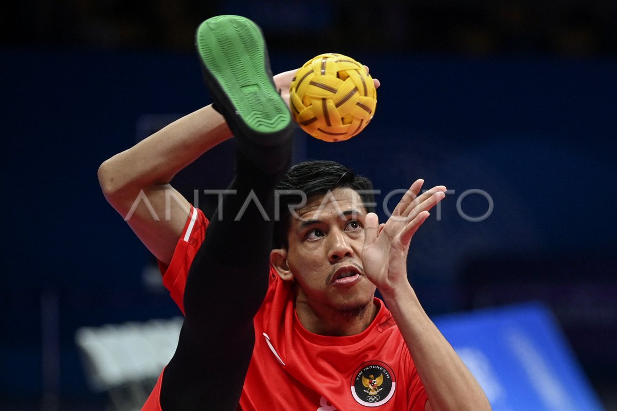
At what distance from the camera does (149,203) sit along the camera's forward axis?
6.31 metres

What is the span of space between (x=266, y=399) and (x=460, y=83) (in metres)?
11.0

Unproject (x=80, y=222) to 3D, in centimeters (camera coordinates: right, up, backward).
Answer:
(-227, -17, -1562)

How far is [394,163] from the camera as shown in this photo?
1677cm

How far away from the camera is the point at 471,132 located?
17.3 metres

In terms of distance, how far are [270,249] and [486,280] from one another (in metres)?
11.0

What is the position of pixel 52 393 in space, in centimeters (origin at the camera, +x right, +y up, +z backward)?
(-241, -177, -1478)

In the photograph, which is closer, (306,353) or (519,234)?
(306,353)

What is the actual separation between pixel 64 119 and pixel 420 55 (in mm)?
4089

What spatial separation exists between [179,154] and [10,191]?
9.60m

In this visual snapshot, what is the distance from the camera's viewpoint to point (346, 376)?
262 inches

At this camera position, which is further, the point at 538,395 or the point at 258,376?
the point at 538,395

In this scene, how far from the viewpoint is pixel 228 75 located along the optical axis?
5.22 meters

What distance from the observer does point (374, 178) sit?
16.6 metres

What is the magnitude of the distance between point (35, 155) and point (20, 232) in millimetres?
780

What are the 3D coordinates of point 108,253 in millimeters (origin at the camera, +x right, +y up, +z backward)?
(-1997, -483, -15687)

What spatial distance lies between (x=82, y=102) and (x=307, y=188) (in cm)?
926

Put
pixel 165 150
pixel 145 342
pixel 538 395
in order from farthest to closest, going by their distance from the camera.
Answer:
pixel 145 342 → pixel 538 395 → pixel 165 150

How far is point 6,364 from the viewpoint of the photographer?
14.8 meters

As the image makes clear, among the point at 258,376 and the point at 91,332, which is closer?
the point at 258,376

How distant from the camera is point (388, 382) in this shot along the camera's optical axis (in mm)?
6547

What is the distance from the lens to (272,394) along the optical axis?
6.57 m

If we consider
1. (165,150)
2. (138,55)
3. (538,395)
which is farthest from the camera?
(138,55)
